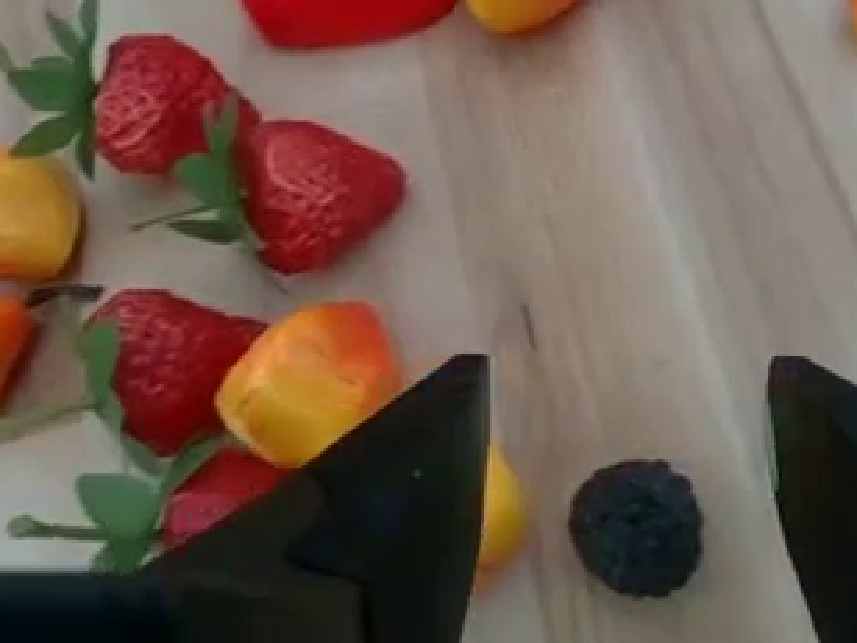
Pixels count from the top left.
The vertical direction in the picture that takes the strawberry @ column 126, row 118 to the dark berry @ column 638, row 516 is down.
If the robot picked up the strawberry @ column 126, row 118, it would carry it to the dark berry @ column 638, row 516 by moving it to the right in the frame.
